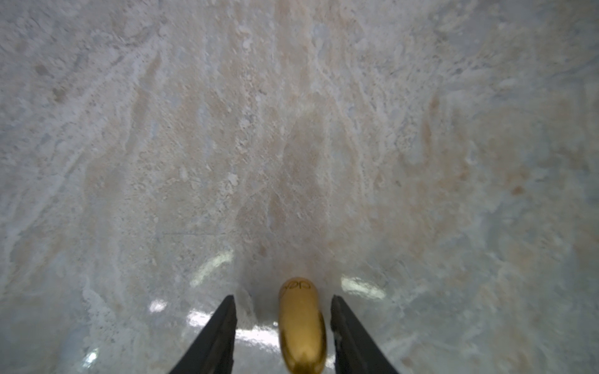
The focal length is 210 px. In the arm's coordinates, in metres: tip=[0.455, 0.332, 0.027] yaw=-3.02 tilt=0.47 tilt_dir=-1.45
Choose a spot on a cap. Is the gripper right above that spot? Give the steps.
Cap: pixel (302, 323)
Going straight down, the gripper lands at: (287, 306)
Error right in the image ≈ 0.005 m
Error up in the image ≈ 0.006 m, after correcting for the viewing angle (in raw pixels, the point is below the landing spot)
Image right, in the arm's axes = (cos(yaw), sin(yaw)) = (cos(-3.02), sin(-3.02)) = (-0.993, -0.121)
Image up, in the arm's axes = (-sin(yaw), cos(yaw)) = (0.121, -0.993)
Move = error right × image right + error up × image up = 0.005 × (-0.993, -0.121) + 0.006 × (0.121, -0.993) = (-0.004, -0.007) m
Target = tip + move = (0.455, 0.332) + (-0.004, -0.007) = (0.451, 0.325) m
Length of the move = √((-0.004)² + (-0.007)²) = 0.008 m
Lined up (within 0.02 m)? 0.008 < 0.02, so yes
